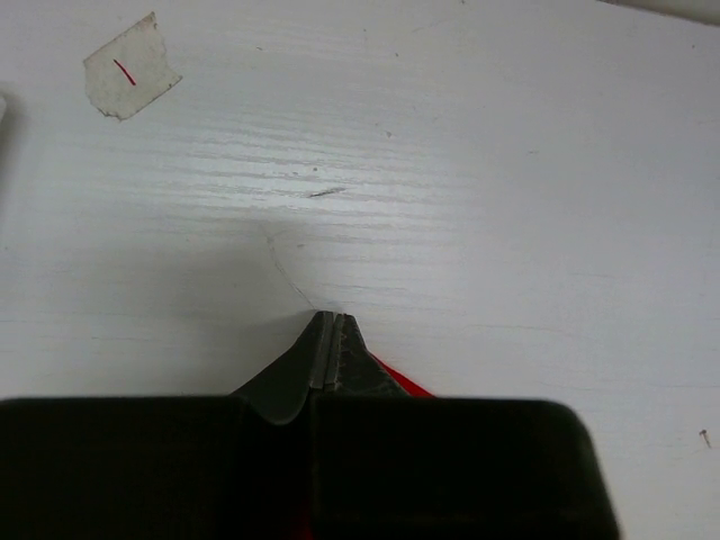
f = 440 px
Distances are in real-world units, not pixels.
Between the point at x=137, y=162 and the point at x=570, y=302, what's the distance? Round it.
0.16 m
Quick one: depth of the point at x=546, y=446? Round it.
0.03 m
How far into the scene is the point at x=254, y=115, counting from the camera? Round it.
0.14 m
Give me the range from the camera to the point at x=572, y=376. Round it.
0.17 m
In this picture, how far from the camera is the point at x=618, y=61? Round it.
0.16 m
Please tell me the depth of the point at x=335, y=336 as seen from the camera. Round it.
0.12 m
Which of the point at x=570, y=302 or the point at x=137, y=162 is the shorter distance from the camera?
The point at x=137, y=162
